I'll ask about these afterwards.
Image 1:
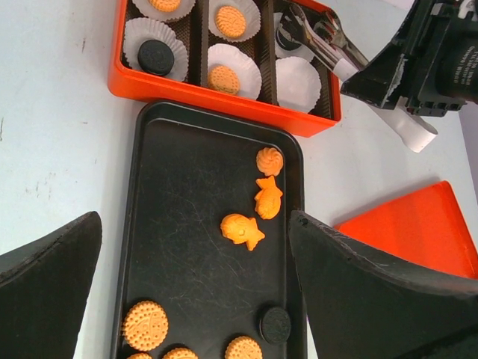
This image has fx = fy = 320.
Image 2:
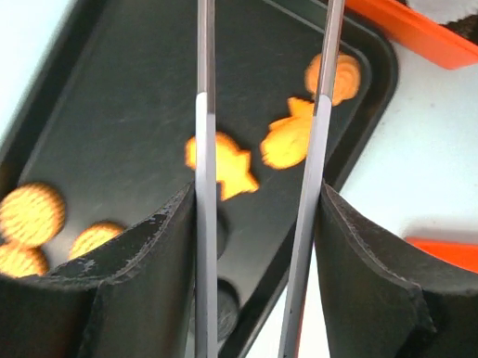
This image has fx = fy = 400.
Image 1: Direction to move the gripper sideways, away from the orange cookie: right.
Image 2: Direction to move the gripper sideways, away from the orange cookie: right.
